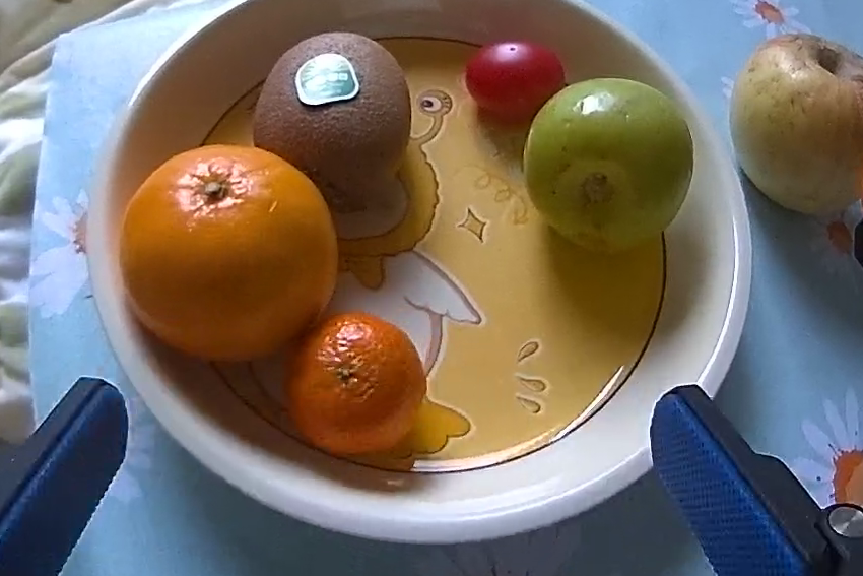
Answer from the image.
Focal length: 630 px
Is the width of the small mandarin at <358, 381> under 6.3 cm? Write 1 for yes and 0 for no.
1
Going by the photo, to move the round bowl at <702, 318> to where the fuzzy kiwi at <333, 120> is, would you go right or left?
left
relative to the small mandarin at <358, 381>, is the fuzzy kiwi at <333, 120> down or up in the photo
up
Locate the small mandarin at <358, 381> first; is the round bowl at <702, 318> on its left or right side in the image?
right
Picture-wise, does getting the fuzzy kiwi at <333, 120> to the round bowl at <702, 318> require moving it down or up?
down
